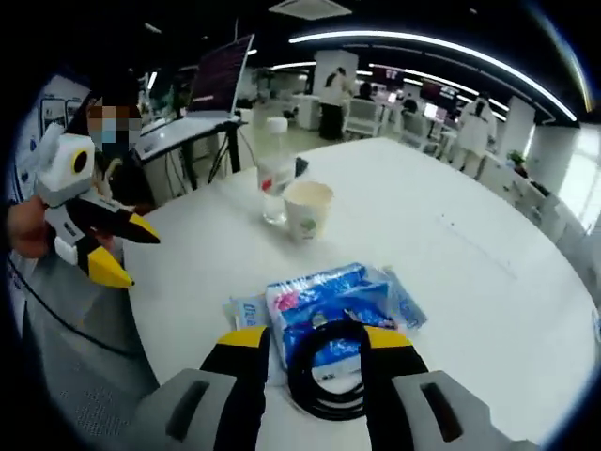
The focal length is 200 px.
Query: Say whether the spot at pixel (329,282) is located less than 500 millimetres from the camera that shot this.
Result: yes
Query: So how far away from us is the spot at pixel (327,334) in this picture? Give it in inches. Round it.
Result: around 7 inches
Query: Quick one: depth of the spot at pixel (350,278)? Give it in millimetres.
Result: around 243 millimetres
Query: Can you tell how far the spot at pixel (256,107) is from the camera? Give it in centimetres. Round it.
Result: around 407 centimetres
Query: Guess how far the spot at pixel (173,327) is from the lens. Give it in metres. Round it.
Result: around 0.19 metres
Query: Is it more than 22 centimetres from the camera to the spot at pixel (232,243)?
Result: yes
